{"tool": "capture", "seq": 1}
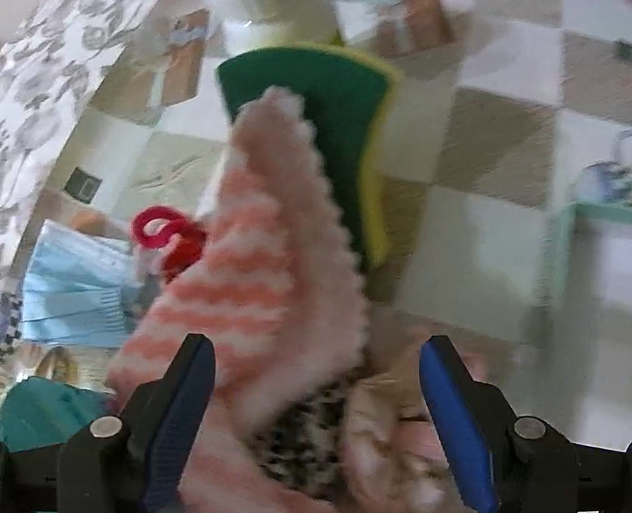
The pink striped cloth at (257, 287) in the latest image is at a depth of 0.175 m.
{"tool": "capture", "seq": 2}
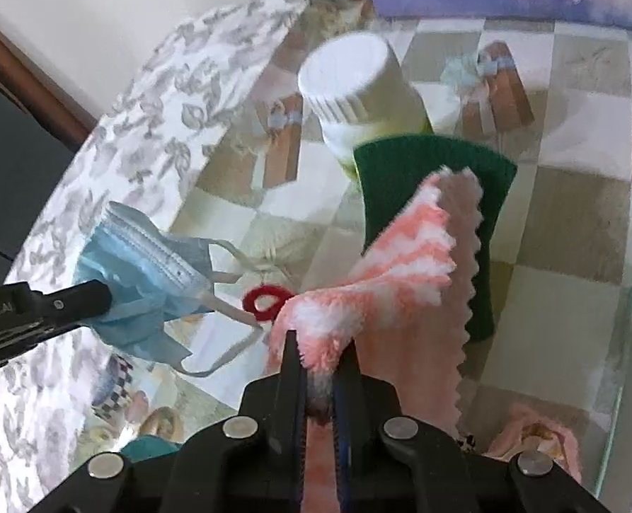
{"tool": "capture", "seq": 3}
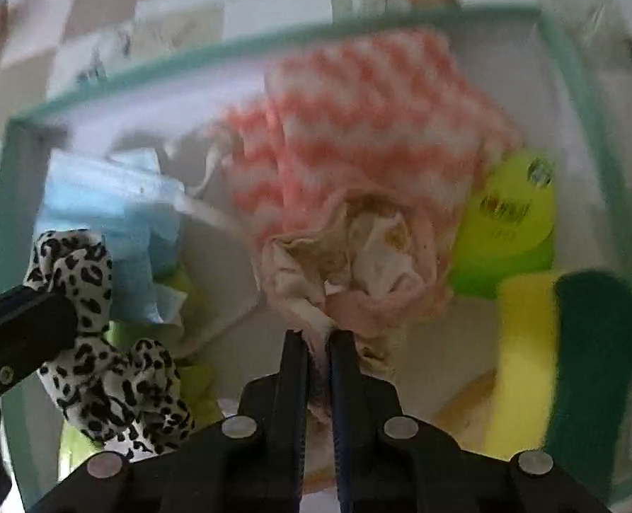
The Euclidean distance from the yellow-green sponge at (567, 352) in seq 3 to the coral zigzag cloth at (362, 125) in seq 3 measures 0.099 m.
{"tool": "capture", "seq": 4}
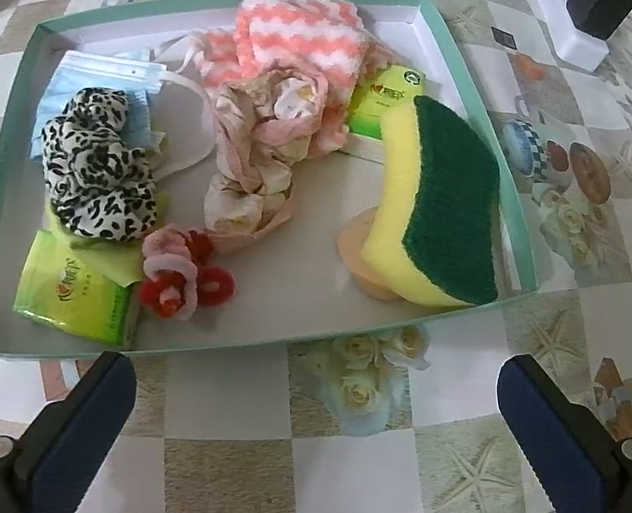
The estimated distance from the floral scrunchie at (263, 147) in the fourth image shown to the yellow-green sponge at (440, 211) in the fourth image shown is 0.091 m.
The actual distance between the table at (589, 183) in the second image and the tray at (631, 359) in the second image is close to 0.107 m.
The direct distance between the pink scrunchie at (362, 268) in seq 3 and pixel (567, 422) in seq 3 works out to 0.086 m.
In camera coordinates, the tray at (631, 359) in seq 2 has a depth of 0.167 m.
